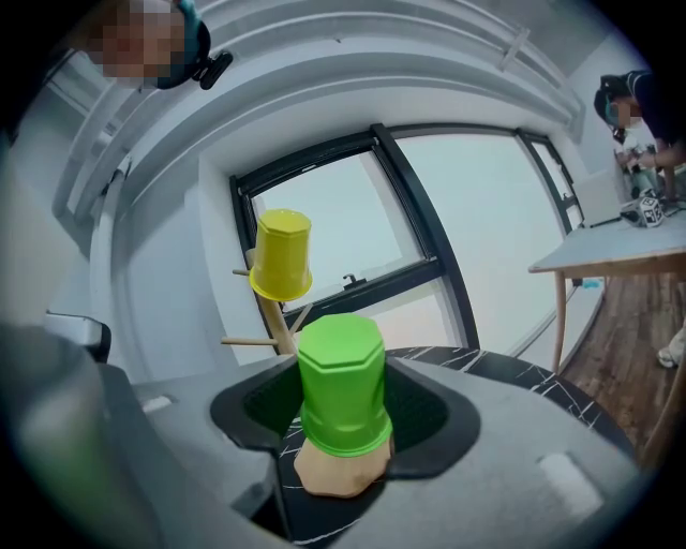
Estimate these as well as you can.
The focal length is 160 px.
How much distance lies between the spot at pixel column 471, row 163 and the spot at pixel column 424, row 173, point to point, in inches? No need to be exact.

17 inches.

Give me the range from the camera to the spot at pixel column 399, row 223. (in inches) No need to be exact.

33 inches.

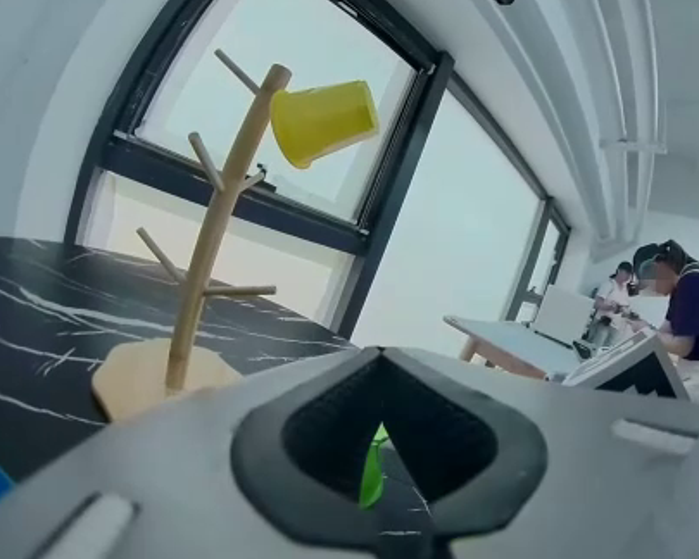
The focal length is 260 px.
How much distance lies between the spot at pixel column 440, row 209 and the spot at pixel column 204, row 133, point to point, in inches? No need to be exact.

42 inches.

Give me the range from the camera to the spot at pixel column 568, row 313. (in inches) No need to be exact.

43 inches.

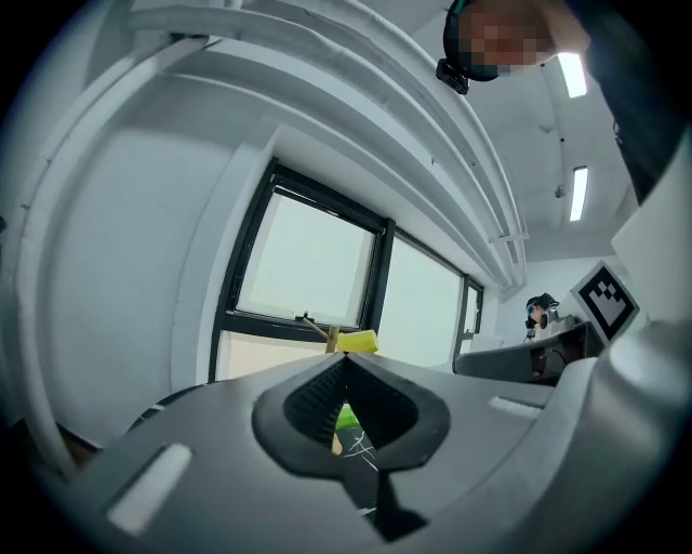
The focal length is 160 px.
How much distance lies between the spot at pixel column 443, row 356 and the spot at pixel column 265, row 201, point to point, in inches? No need to be exact.

96 inches.

Give me the range from the camera to the spot at pixel column 275, row 286. (in inches) No need to be exact.

35 inches.

